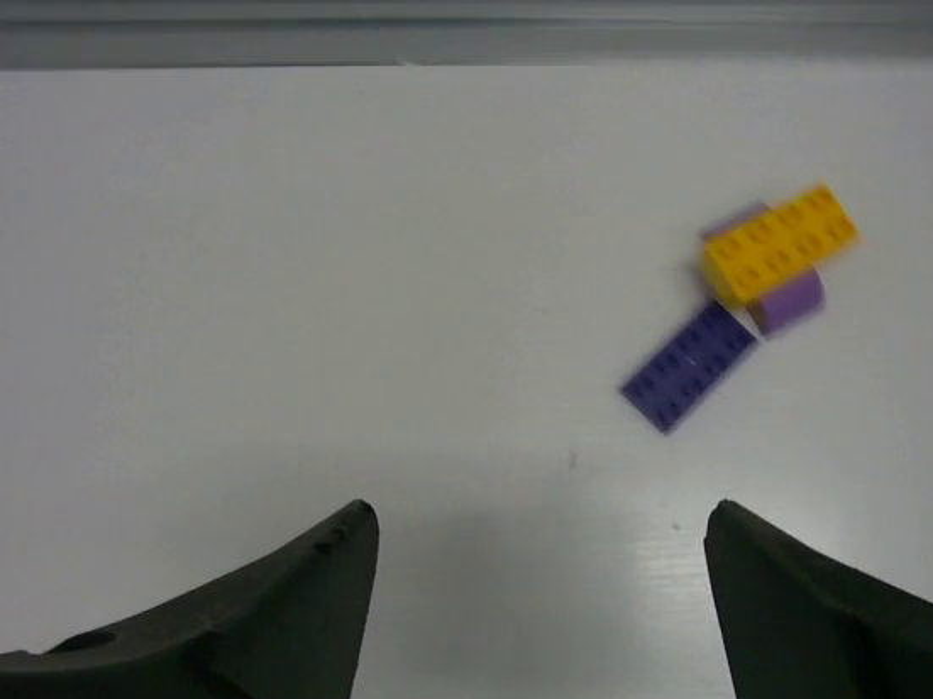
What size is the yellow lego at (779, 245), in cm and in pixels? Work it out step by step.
True size ≈ 6.6 cm
Edge pixels: (710, 280), (845, 213)
Size in pixels = √((845 - 710)² + (280 - 213)²) = 151 px
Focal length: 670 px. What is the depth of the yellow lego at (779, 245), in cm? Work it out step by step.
Distance = focal length × true size / size in pixels = 670 × 6.6 / 151 = 29.3 cm
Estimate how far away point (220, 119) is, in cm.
34.9
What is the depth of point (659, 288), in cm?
32.9
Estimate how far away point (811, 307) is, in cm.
31.9
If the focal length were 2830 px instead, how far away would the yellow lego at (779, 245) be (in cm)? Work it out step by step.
Distance = focal length × true size / size in pixels = 2830 × 6.6 / 151 = 123.7 cm
